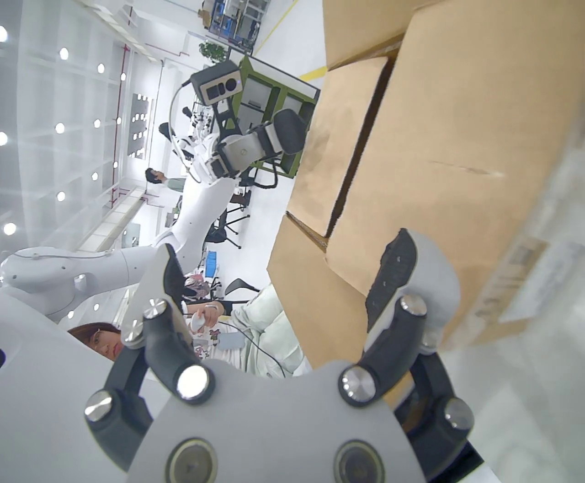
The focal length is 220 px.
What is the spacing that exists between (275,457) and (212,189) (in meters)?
0.456

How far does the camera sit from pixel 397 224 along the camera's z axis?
0.556ft

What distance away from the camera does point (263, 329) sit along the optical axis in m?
0.954

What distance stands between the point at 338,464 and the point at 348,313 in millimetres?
186

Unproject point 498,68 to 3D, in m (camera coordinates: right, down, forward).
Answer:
(0.128, -0.096, 0.111)

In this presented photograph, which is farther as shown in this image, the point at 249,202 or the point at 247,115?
the point at 249,202

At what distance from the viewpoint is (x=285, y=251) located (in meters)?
0.377

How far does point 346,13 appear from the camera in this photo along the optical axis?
24.5cm

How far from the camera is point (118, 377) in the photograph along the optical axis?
0.065 m

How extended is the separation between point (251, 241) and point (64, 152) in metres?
4.460

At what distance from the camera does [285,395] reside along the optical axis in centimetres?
5.5

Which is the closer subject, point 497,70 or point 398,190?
point 497,70

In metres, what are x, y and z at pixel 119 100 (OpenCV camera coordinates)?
(-4.190, -3.407, 5.387)

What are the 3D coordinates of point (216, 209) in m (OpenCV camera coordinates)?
(-0.149, -0.051, 0.493)

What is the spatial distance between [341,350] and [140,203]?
6.732m

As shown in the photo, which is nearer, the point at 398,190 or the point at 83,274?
the point at 398,190

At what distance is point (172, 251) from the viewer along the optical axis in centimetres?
10.8

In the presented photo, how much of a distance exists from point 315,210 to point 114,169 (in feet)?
23.804

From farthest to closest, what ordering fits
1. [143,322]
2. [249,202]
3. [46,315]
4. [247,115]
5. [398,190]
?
[249,202] → [247,115] → [46,315] → [398,190] → [143,322]

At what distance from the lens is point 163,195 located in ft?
19.275

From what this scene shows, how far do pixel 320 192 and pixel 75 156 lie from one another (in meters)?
6.356

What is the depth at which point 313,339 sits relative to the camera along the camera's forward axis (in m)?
0.267

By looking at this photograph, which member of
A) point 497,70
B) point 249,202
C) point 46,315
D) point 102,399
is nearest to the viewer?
point 102,399
